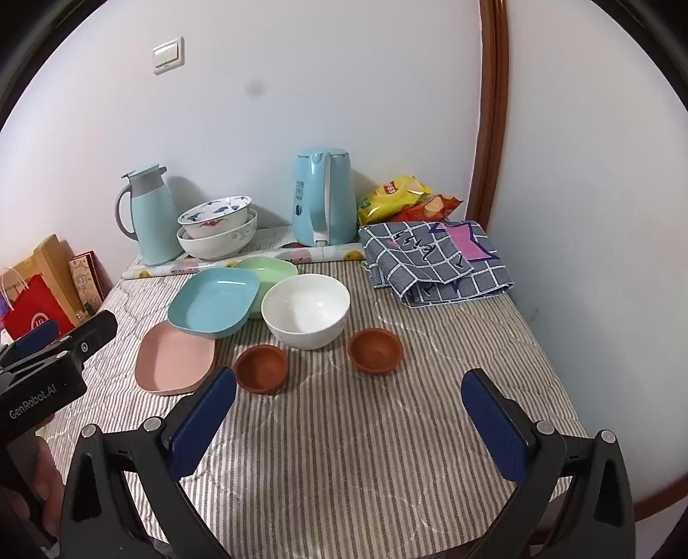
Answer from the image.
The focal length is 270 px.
In camera coordinates, the surface at (x=136, y=376) has a depth of 0.274 m.
The estimated depth of the surface at (x=255, y=414) from the camera is 0.283 m.
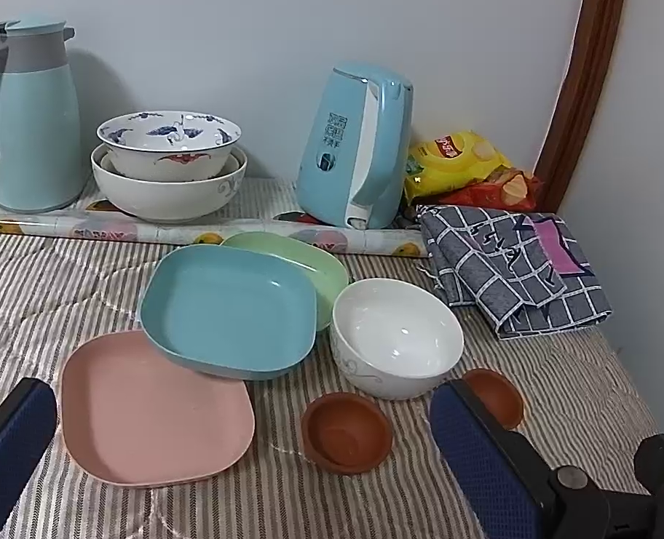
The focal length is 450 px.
In camera coordinates, the surface at (x=549, y=197) has a depth of 0.805 m.
The estimated depth of the surface at (x=287, y=100) from the camera is 0.619 m.
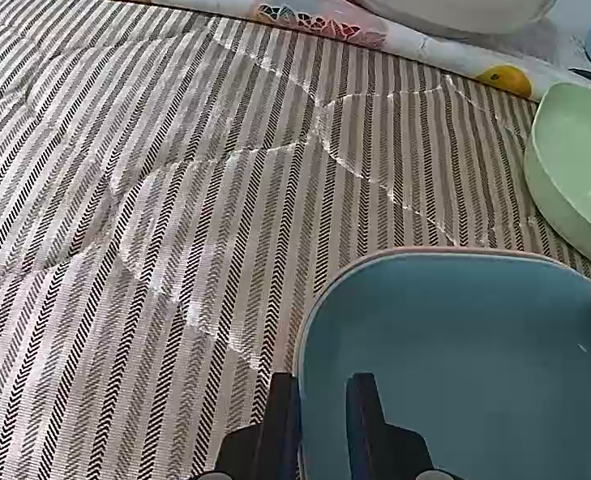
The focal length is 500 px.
In camera coordinates, the surface at (x=162, y=53) has a depth of 0.250 m.
The estimated depth of the surface at (x=551, y=32) from the camera is 0.395 m.
